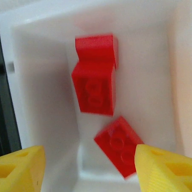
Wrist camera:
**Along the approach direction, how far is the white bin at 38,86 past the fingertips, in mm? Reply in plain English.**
It's 48 mm.

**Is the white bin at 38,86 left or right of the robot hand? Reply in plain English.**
Left for the white bin at 38,86.

